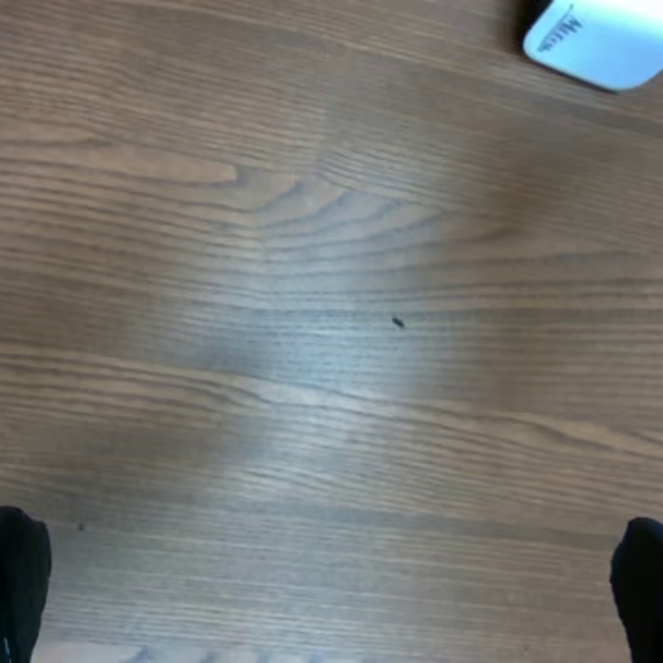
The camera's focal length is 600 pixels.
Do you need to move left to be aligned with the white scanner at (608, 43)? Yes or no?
No.

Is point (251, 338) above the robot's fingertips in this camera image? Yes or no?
Yes.

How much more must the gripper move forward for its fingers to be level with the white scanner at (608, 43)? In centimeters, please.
32.9

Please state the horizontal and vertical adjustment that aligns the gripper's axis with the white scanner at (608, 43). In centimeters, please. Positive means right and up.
(16.9, 7.2)

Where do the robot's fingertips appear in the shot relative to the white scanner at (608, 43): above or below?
Below.

